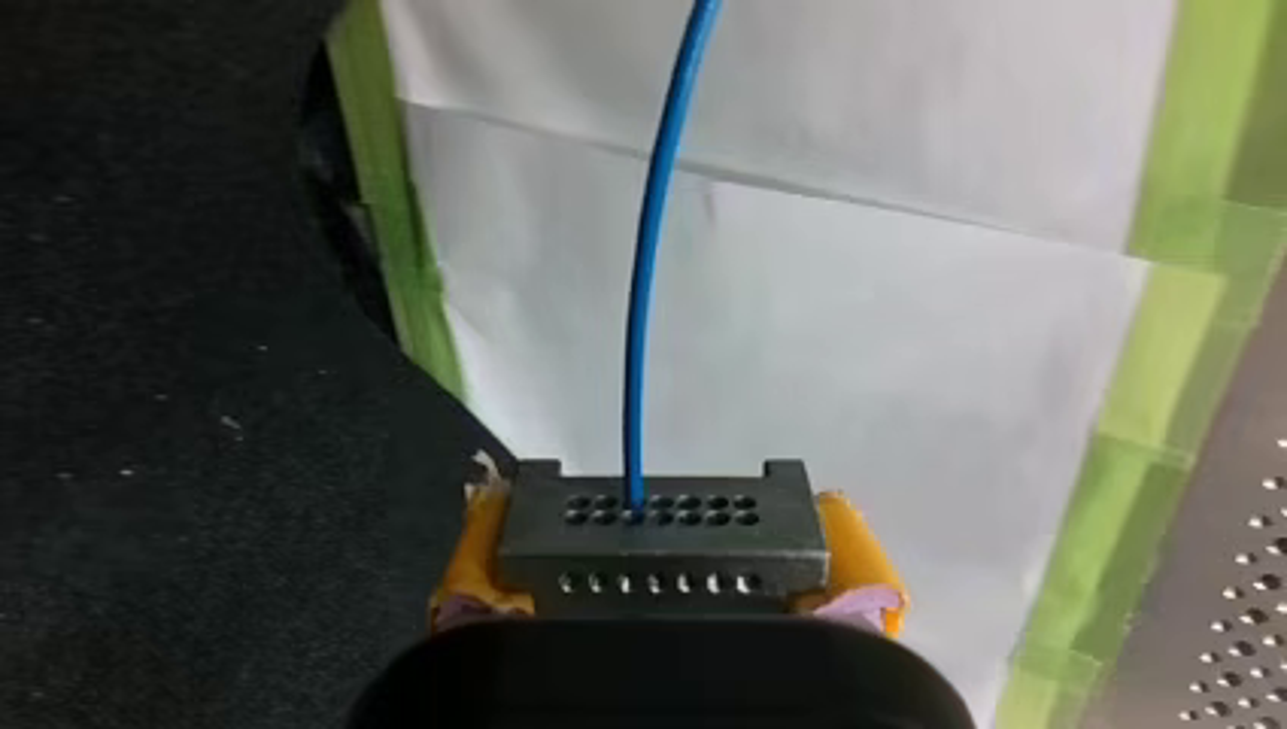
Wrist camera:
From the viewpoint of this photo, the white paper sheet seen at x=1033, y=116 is 35 centimeters away.
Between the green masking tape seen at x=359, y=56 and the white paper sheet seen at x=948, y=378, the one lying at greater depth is the green masking tape.
